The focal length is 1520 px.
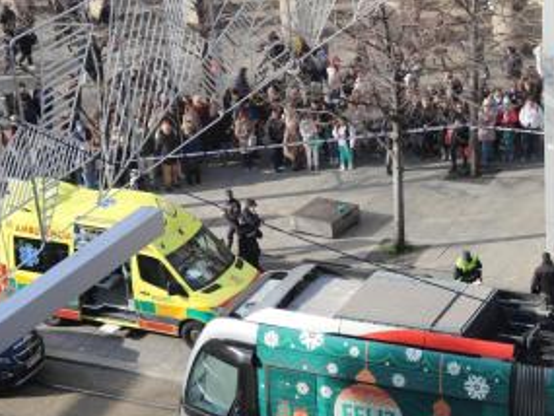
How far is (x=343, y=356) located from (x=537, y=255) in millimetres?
8672

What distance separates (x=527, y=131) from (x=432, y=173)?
2.05m

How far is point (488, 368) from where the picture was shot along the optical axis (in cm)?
1657

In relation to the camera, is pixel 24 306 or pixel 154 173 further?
pixel 154 173

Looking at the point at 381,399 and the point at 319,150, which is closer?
the point at 381,399

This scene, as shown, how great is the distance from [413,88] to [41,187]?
542 inches

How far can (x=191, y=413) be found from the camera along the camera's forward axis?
1905cm

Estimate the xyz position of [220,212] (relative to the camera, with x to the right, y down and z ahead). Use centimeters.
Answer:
(-105, 9, 2849)

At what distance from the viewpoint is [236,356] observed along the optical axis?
59.5ft

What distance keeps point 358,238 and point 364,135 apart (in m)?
2.65

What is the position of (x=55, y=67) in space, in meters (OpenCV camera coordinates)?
(-2.09, -1.33, 14.51)

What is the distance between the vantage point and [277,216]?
91.5 feet

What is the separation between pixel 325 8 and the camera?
59.5ft

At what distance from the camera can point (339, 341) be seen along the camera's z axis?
17302mm

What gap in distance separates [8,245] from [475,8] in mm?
9280

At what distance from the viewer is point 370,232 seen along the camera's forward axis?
26854 millimetres

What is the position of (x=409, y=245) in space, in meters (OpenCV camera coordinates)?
(2.27, 0.65, 26.02)

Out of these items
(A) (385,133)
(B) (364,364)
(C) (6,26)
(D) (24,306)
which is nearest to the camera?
(D) (24,306)

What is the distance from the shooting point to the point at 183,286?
22548 millimetres

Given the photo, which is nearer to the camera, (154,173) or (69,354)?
(69,354)

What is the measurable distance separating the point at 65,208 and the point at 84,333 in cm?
194

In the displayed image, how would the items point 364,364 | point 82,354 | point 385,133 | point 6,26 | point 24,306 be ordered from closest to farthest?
1. point 24,306
2. point 364,364
3. point 82,354
4. point 385,133
5. point 6,26

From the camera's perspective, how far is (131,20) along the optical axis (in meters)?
15.1
